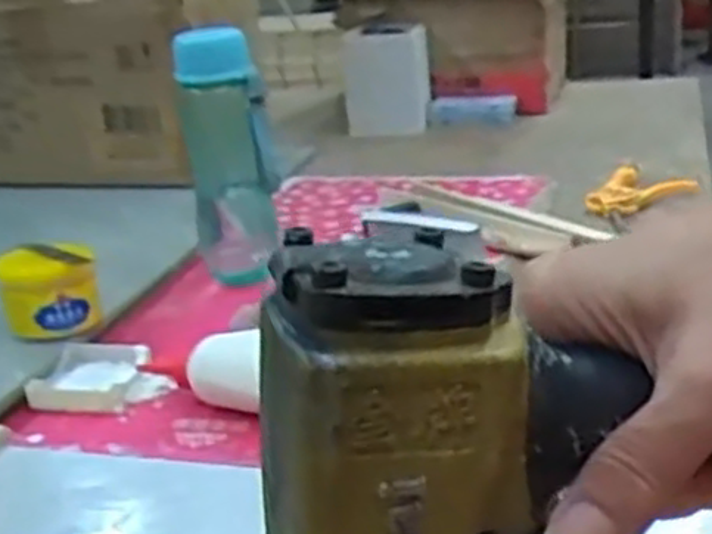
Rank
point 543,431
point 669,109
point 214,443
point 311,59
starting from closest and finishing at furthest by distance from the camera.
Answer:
point 543,431, point 214,443, point 669,109, point 311,59

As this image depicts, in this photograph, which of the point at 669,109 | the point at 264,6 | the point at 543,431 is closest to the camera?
the point at 543,431

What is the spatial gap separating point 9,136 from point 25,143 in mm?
22

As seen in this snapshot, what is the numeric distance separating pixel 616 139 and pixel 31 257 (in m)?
0.906

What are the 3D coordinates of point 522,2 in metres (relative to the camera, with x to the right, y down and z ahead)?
(0.241, -0.383, 1.400)

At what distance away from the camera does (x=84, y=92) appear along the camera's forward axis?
1.191 m

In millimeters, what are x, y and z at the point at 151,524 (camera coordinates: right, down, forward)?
(-113, 142, 538)

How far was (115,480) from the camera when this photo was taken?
0.591 metres

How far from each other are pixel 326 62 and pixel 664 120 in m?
1.380

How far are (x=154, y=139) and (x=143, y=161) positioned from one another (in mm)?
45

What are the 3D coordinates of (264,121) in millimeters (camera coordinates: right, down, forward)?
(-85, -135, 902)

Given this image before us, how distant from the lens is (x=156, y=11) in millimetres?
1191

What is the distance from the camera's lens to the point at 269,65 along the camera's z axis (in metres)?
2.573

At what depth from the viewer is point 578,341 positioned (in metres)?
0.267

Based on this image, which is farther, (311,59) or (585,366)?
(311,59)

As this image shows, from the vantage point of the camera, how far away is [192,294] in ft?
3.008

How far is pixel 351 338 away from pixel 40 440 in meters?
0.533

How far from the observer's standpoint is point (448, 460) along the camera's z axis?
0.228 metres

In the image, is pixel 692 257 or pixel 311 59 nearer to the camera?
pixel 692 257

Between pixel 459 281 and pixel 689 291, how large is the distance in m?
0.064

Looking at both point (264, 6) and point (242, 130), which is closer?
point (242, 130)

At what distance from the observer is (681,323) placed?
9.79 inches

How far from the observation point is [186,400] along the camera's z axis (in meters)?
0.719
